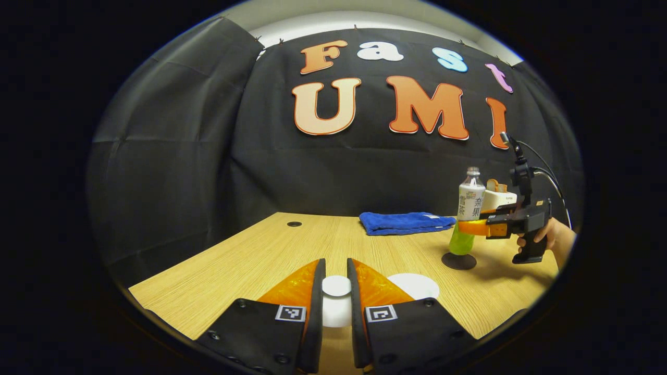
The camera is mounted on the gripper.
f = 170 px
What's the camera-distance offset of the pale wooden desk at pixel (250,260) beyond the white-and-green label at pixel (469,208)? A rough figure will do. Reply in plain English. Answer: 8 cm.
Who's closer to the camera, the small white round teacup lid at pixel (336,286) or the dark round coaster at pixel (459,260)? Reply in plain English. Answer: Looks like the small white round teacup lid.
What depth would a depth sensor at the camera report for the spot at pixel (336,123)? A rough figure will do. Reply in plain English. Answer: 67 cm or so.
From the camera, how far is the spot at pixel (367,66)? A rough figure will do. Reply in plain English. Answer: Approximately 58 cm.
depth of the spot at pixel (345,192)
A rough figure will do. Reply in plain English. Answer: The camera is 71 cm from the spot at pixel (345,192).
From this vantage point, how far off is the spot at pixel (407,271)? A rough figure will do. Reply in plain English. Answer: Around 31 cm.
